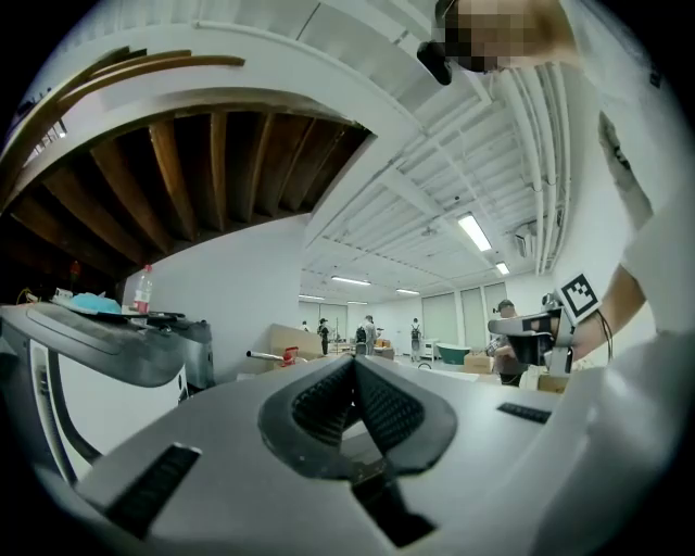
Estimate the distance from the camera to the point at (308, 167). The depth is 120 centimetres.
How far away does the point at (458, 285) sit from the point where this was shot? About 464 centimetres.
What's the camera depth reading for the point at (391, 323)? About 562 centimetres from the camera.
how about the point at (349, 280), is it farther than 210 centimetres from the camera yes
Is the point at (286, 180) in excess of 300 centimetres from the lens? no
Say which is nearer to the lens: the point at (456, 358) or the point at (282, 234). The point at (282, 234) is nearer the lens.
Based on this photo, what's the distance between the point at (308, 167) and the point at (391, 323)? Estimated: 545 centimetres.
